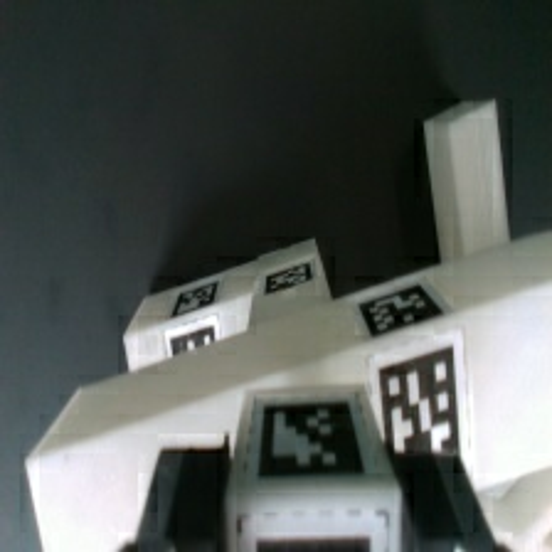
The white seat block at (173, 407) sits 10 cm from the camera.
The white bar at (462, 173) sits 16 cm from the camera.
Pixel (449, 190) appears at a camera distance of 17 cm.
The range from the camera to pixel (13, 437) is 21 cm.
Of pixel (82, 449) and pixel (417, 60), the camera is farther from pixel (417, 60).
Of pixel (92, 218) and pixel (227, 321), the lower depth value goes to pixel (227, 321).
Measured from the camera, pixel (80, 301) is 20 cm away.
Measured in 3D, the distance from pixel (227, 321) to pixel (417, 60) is 11 cm.
